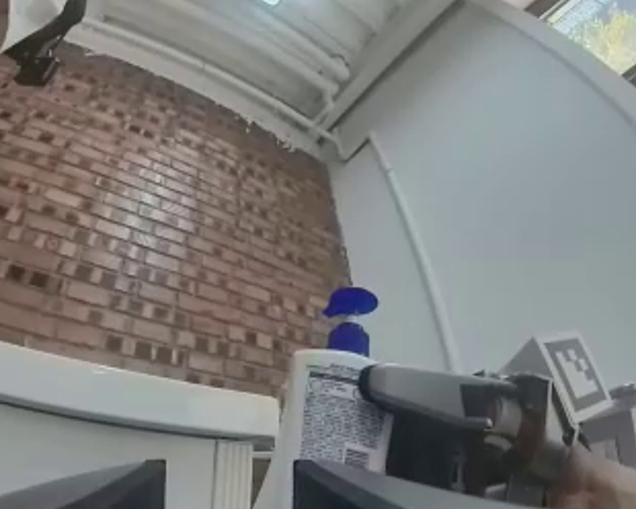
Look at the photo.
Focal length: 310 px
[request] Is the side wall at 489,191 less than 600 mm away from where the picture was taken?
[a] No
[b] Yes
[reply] a
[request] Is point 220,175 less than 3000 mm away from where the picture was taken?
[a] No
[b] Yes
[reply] b
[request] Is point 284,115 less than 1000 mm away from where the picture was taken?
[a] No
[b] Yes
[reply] a
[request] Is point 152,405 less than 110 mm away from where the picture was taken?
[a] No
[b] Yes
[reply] a
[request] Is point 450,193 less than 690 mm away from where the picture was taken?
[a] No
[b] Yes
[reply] a
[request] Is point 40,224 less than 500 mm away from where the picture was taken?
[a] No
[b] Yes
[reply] a
